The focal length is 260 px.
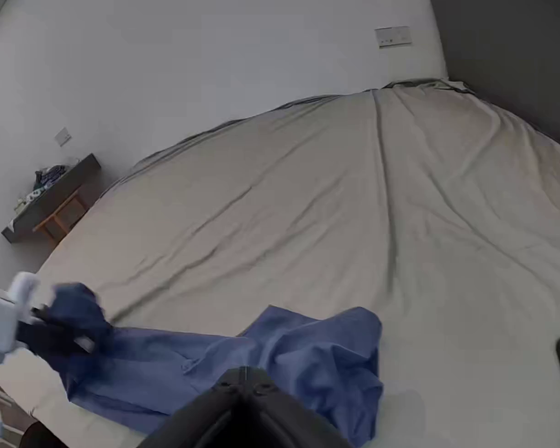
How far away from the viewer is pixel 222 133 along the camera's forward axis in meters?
1.282

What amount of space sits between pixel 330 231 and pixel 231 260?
0.174 m

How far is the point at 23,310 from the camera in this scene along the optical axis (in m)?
0.182

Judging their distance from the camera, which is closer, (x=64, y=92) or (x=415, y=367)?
(x=415, y=367)

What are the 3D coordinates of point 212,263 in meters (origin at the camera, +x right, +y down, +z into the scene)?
(-0.122, 0.070, 0.452)

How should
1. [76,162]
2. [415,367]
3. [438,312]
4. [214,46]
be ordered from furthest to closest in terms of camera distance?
1. [76,162]
2. [214,46]
3. [438,312]
4. [415,367]

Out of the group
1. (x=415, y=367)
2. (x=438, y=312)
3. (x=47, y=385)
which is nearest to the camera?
(x=415, y=367)

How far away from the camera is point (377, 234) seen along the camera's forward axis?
1.272 ft

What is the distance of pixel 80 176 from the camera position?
1447 millimetres

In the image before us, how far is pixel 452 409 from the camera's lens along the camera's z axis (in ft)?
0.563

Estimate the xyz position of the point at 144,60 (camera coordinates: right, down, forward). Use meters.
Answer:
(-0.720, -0.972, 1.177)

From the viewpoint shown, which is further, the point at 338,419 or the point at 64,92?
the point at 64,92

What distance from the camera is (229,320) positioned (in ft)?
1.102

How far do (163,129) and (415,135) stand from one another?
1392 mm

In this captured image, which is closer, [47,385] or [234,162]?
[47,385]

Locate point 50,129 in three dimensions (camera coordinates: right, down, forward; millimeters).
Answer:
(-1715, -834, 1410)

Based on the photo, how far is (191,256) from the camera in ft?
1.602

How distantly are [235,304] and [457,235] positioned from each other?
0.351m

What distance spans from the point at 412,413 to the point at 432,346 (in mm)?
76

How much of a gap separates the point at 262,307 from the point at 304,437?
0.966 ft

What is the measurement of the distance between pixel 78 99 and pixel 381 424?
2.108 m

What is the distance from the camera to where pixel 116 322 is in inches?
15.48

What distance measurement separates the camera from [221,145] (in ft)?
3.612
